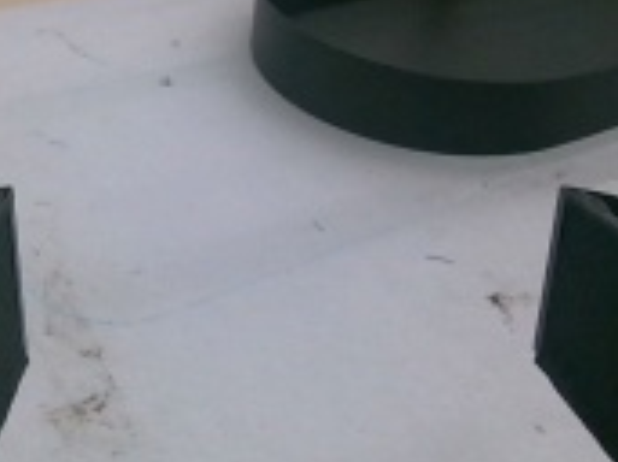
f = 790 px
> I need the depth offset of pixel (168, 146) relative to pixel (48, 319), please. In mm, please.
about 70 millimeters
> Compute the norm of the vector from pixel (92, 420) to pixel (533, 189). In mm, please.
about 172 millimeters
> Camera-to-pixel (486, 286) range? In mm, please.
about 235 millimeters
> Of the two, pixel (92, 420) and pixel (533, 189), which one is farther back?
pixel (533, 189)
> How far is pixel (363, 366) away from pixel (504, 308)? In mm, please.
about 49 millimeters
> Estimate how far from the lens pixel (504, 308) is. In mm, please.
about 229 millimeters
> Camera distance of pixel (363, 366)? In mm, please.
about 204 millimeters
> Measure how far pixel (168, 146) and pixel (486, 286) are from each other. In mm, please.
about 117 millimeters
